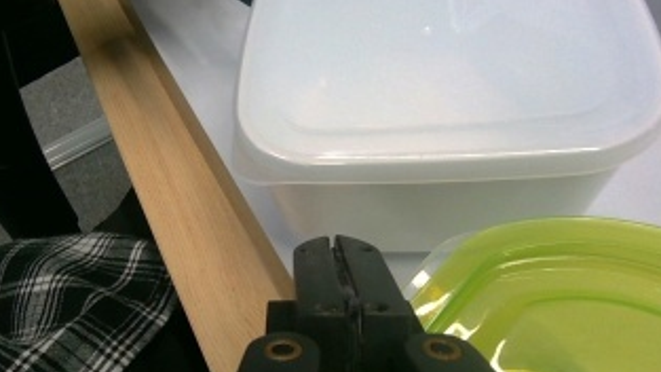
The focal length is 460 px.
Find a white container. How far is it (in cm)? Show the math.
Location: (448, 91)
Endpoints: (237, 123), (659, 123)
Span in pixels = 659 - 237 = 422 px
Actual span: about 11.5 cm
Depth = focal length * actual span / span in pixels = 460 * 11.5 / 422 = 12.5 cm
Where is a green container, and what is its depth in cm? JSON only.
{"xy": [583, 335], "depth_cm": 13.7}
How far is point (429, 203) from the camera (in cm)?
14.3
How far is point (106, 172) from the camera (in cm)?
116.3
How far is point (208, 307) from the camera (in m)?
0.208
